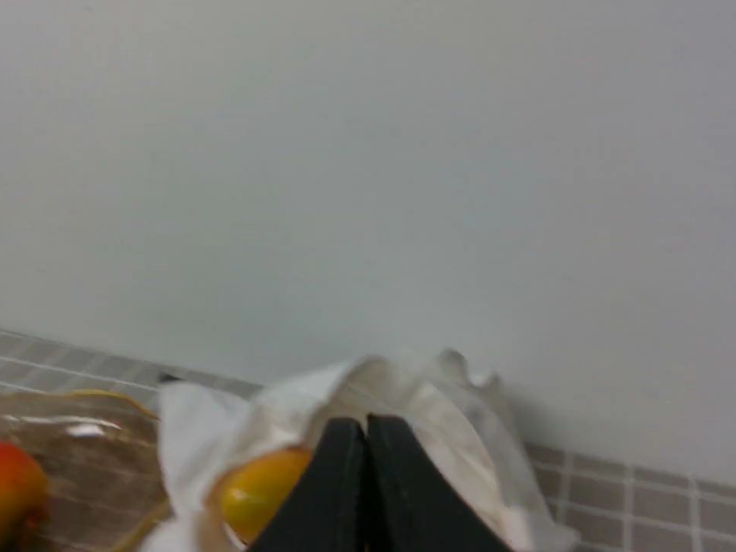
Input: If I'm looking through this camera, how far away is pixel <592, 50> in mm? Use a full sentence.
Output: The depth at pixel <592, 50> is 460 mm.
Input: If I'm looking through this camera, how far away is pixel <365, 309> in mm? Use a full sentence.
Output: The depth at pixel <365, 309> is 609 mm.
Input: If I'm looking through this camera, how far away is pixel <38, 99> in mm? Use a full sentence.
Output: The depth at pixel <38, 99> is 625 mm.
